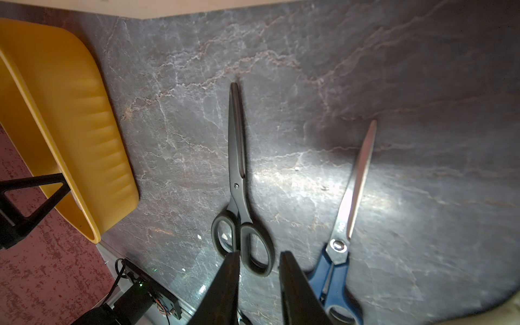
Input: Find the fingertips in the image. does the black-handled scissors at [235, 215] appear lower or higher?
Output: Higher.
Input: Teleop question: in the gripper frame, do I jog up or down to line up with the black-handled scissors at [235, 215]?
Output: Down.
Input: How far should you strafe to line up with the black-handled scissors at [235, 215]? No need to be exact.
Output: 21 millimeters left.
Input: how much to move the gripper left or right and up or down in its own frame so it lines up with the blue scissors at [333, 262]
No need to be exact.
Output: 58 millimeters right, then 39 millimeters down.
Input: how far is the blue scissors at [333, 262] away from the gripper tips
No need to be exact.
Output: About 76 millimeters.
